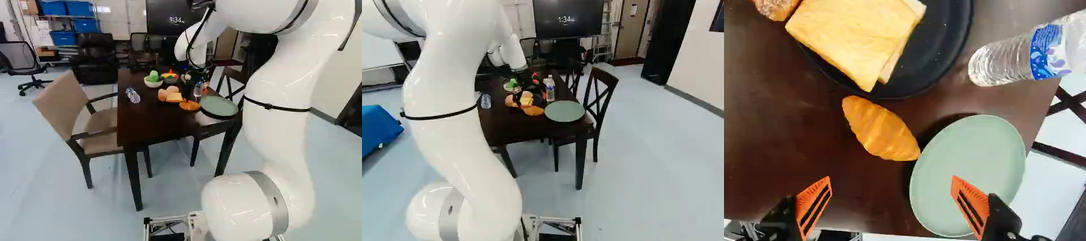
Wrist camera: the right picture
Which one is deeper in the image, the worktop at (758, 128) or the empty plate at (974, 152)?

the empty plate

the croissant at (881, 128), width
Measure in millimetres.

64 mm

Whats the length of the croissant at (881, 128)
Measure in millimetres.

132 mm

